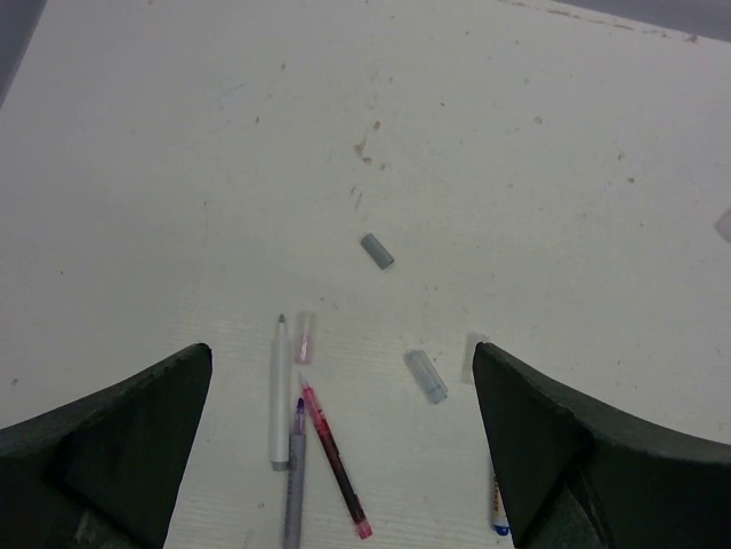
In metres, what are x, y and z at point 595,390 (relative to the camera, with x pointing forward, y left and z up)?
(0.365, -0.184, -0.093)

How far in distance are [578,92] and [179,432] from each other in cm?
48.3

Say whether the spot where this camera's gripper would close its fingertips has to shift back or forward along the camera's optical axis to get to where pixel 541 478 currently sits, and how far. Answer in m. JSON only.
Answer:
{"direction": "back", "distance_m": 0.052}

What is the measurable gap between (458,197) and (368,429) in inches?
8.31

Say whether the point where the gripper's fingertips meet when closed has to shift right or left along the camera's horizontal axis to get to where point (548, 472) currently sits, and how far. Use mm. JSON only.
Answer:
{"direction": "right", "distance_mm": 45}

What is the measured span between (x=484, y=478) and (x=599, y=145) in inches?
12.99

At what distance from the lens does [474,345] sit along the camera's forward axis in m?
0.360

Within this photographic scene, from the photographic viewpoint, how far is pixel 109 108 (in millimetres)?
372

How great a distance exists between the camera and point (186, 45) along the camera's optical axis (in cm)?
40.0

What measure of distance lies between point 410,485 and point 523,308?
16.9 centimetres

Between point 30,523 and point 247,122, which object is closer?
point 30,523

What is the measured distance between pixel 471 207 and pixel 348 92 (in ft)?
0.509

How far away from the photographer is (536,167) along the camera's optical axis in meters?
0.418

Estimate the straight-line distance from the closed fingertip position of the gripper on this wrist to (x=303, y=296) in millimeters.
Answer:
208

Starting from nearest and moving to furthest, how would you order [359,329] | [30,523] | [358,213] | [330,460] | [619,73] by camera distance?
[30,523]
[330,460]
[359,329]
[358,213]
[619,73]

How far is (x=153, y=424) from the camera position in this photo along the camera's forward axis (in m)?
0.104

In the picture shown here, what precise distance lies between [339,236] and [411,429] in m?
0.163

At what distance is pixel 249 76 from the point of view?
0.400 meters

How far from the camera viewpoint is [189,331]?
0.331m

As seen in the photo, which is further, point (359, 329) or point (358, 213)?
point (358, 213)

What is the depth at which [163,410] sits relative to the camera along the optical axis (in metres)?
0.110

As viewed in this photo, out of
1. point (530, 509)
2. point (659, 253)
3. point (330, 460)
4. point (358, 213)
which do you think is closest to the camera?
point (530, 509)

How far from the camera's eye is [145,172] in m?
0.361

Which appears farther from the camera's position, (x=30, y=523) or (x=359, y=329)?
(x=359, y=329)

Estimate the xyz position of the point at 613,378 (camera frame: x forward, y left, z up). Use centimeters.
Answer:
(37.1, -20.3, -8.4)

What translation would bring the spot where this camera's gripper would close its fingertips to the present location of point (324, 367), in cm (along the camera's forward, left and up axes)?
(19.0, 2.8, -4.4)

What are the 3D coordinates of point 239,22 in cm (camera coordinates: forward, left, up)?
(41.5, 12.5, 24.0)
